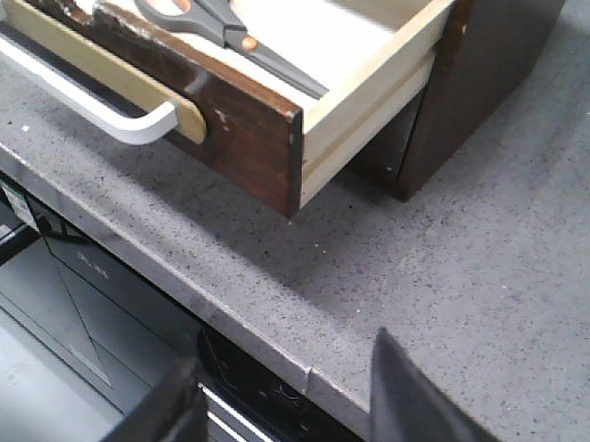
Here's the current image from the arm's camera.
For the TCP to aim directly at the drawer at pixel column 363, row 38, the required in-plane correction is 54 millimeters right and 66 millimeters up.
With respect to the fingers, the white handle is located on the left.
I need to move sideways to line up with the scissors, and the move is 57 millimeters left.
The gripper's remaining advance to be level with the drawer at pixel column 363, row 38 is 326 millimeters.
